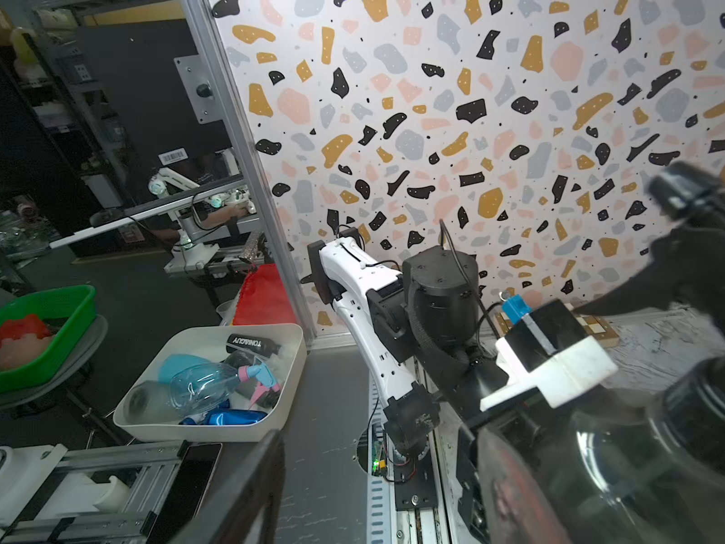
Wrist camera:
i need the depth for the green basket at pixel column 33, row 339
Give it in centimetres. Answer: 94.5 cm
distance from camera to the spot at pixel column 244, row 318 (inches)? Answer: 32.4 in
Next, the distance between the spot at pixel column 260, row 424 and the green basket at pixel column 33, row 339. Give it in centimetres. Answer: 83.5 cm
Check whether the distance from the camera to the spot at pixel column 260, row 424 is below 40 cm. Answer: No
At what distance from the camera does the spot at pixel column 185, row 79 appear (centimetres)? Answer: 63.5 cm
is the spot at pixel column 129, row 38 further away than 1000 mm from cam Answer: No
